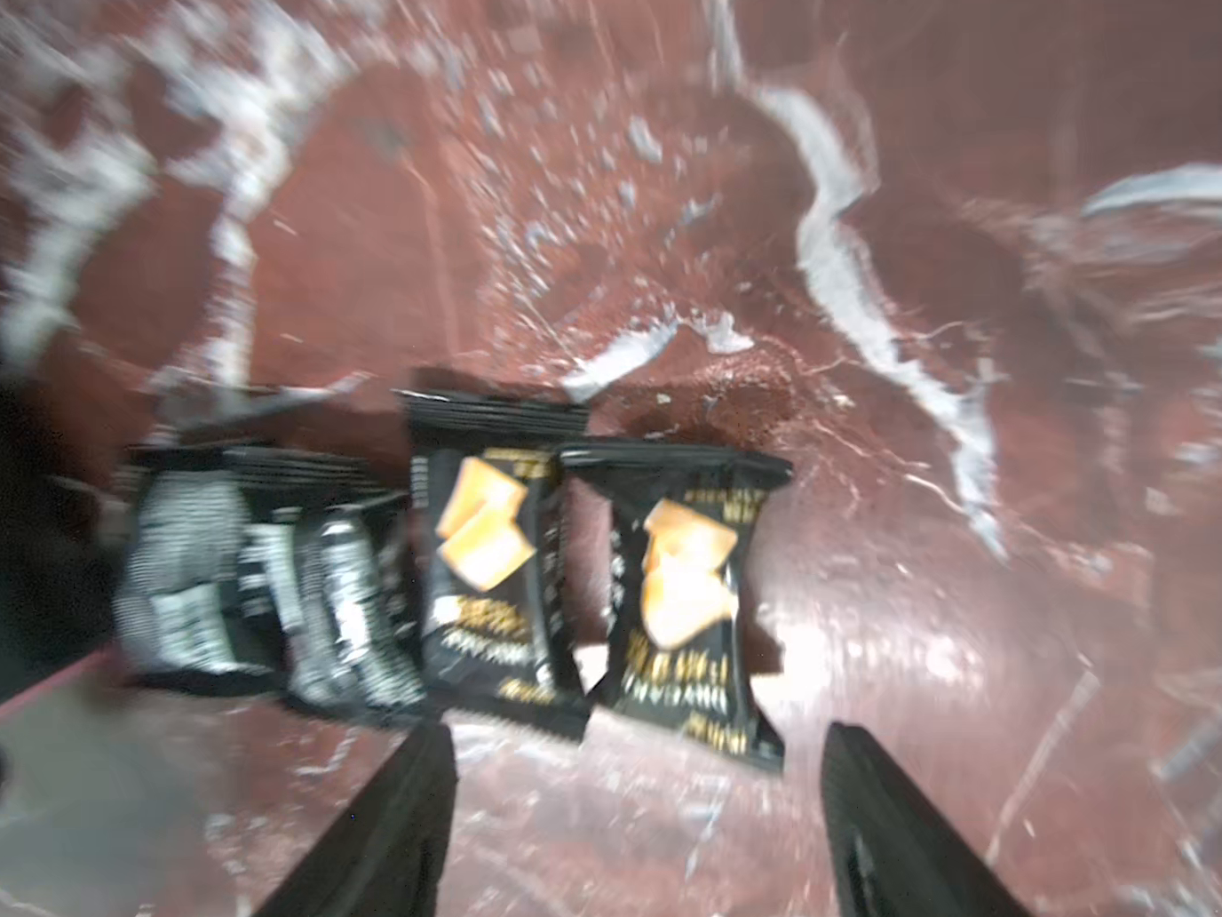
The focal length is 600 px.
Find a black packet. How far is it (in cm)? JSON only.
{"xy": [687, 495], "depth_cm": 13.1}
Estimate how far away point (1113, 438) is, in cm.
13.2
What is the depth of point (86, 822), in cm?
24.9
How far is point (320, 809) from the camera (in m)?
0.215
